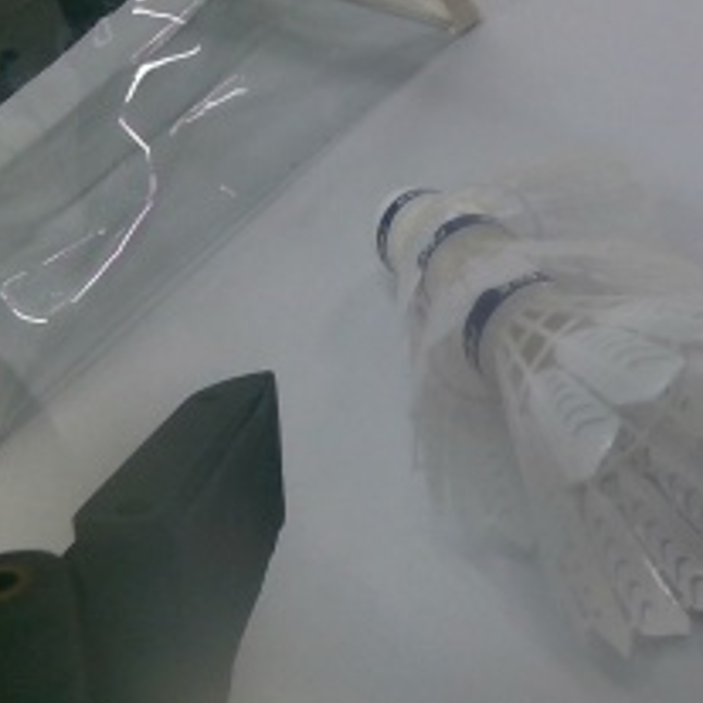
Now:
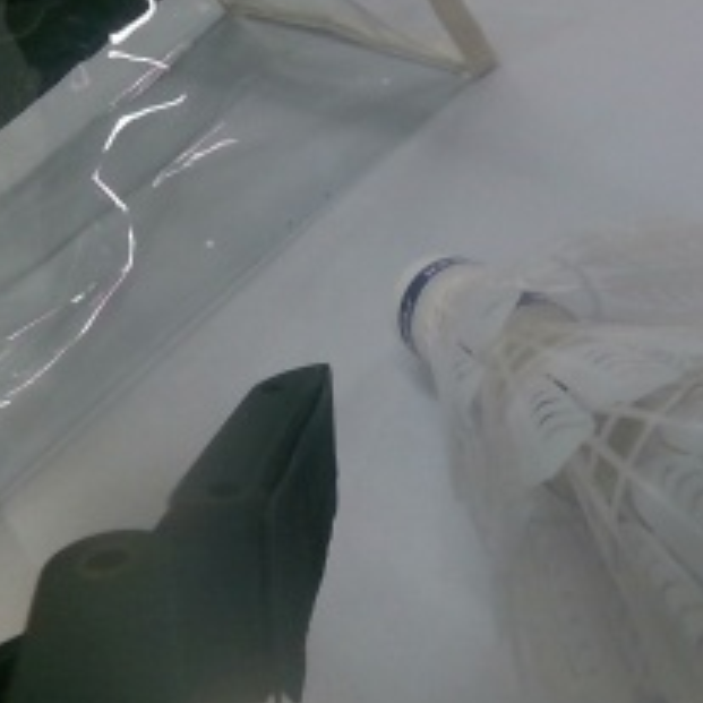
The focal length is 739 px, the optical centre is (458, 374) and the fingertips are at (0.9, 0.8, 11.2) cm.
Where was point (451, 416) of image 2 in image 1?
[412, 322]
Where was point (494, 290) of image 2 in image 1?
[448, 215]
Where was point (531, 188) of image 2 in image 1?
[501, 130]
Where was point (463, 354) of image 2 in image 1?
[421, 271]
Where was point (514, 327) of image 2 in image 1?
[462, 247]
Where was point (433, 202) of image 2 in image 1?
[416, 143]
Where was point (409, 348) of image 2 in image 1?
[385, 265]
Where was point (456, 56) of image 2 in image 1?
[443, 12]
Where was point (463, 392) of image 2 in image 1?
[421, 302]
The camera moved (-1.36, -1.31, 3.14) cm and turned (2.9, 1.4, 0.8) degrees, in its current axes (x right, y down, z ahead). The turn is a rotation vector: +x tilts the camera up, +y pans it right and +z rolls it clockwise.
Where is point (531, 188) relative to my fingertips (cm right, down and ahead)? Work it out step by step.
Match in image 1: (501, 130)
Lens distortion: small
Without the rotation = (501, 130) rotated by (-2.9, -1.4, -0.8) degrees = (479, 171)
Parallax in x = 479 − 531 = -52 px
Pixels from centre = 479 − 458 = 21 px
Depth = (focal length × move right − pixels from centre × move ahead) / parallax = (739 × (-1.36) − 21 × 3.14) / (-52) = (-1005.04 − 65.94) / (-52) = -1070.98 / (-52) = 20.6 cm
Right of the camera = (x − centre x) × depth / focal length = (531 − 458) × 20.6 / 739 = 2.0 cm
Down from the camera = (y − centre y) × depth / focal length = (188 − 374) × 20.6 / 739 = -5.2 cm
From the fingertips = (right, down, depth) − fingertips = (2.0, -5.2, 20.6) − (0.9, 0.8, 11.2) = (1.1, -6.0, 9.4) cm
Between the fingers? no
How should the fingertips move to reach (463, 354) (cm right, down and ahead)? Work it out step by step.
Match in image 1: (421, 271)
Lens distortion: small
Without the rotation = (421, 271) rotated by (-2.9, -1.4, -0.8) degrees = (402, 309)
Parallax in x = 402 − 463 = -61 px
Pixels from centre = 402 − 458 = -56 px
Depth = (focal length × move right − pixels from centre × move ahead) / parallax = (739 × (-1.36) − (-56) × 3.14) / (-61) = (-1005.04 − (-175.84)) / (-61) = -829.2 / (-61) = 13.6 cm
Right of the camera = (x − centre x) × depth / focal length = (463 − 458) × 13.6 / 739 = 0.1 cm
Down from the camera = (y − centre y) × depth / focal length = (354 − 374) × 13.6 / 739 = -0.4 cm
From the fingertips = (right, down, depth) − fingertips = (0.1, -0.4, 13.6) − (0.9, 0.8, 11.2) = (-0.8, -1.2, 2.4) cm
Between the fingers? no
